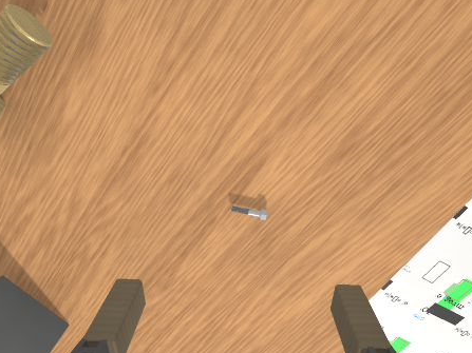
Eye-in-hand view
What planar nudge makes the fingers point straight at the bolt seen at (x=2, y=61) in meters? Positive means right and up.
-0.104, +0.085

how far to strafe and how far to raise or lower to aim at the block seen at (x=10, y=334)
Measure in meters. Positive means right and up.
-0.152, -0.081

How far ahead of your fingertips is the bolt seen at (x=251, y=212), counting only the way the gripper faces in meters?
0.062

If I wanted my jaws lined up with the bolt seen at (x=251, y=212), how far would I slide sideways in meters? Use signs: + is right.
+0.007

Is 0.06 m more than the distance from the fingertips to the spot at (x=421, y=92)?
no

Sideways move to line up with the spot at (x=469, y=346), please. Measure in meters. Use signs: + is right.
+0.174

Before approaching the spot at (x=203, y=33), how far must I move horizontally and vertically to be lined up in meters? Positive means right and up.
-0.018, +0.097

